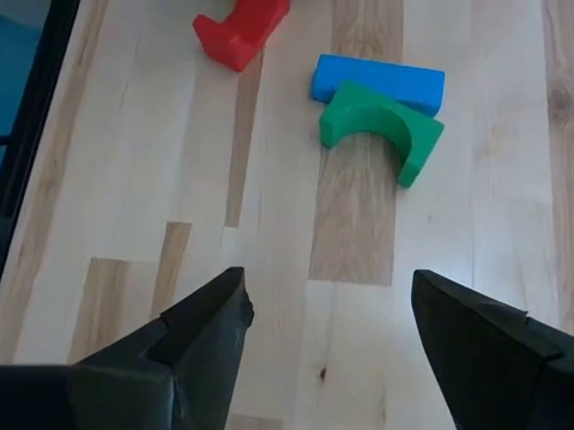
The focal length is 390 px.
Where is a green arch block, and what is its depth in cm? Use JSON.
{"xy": [363, 111], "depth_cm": 21.5}
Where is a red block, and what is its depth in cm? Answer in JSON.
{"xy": [233, 40], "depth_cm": 23.5}
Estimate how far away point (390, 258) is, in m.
0.217
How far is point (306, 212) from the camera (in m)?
0.227
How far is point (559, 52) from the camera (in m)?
0.239
